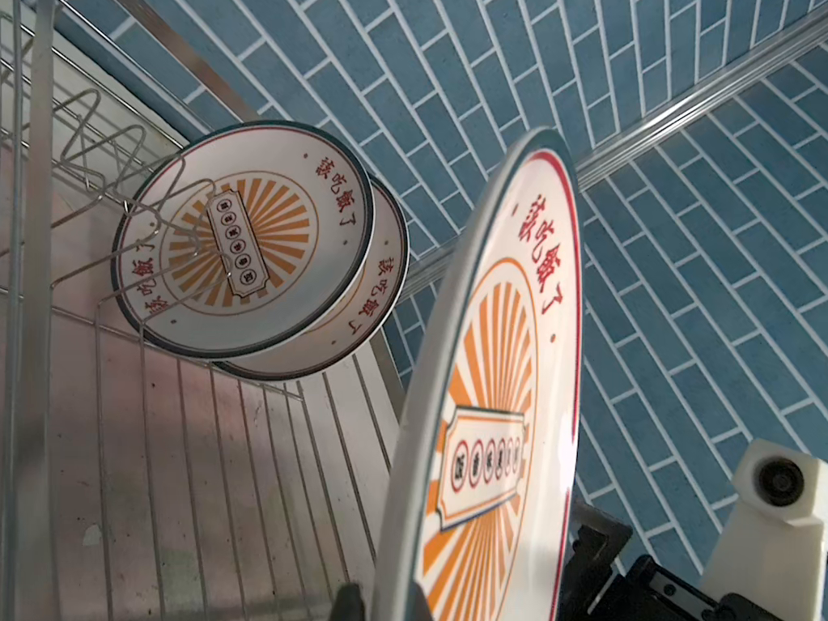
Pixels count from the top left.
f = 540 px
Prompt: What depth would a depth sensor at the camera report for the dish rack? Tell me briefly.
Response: Depth: 32.3 cm.

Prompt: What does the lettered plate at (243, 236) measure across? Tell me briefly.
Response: About 18.0 cm, judging by the image.

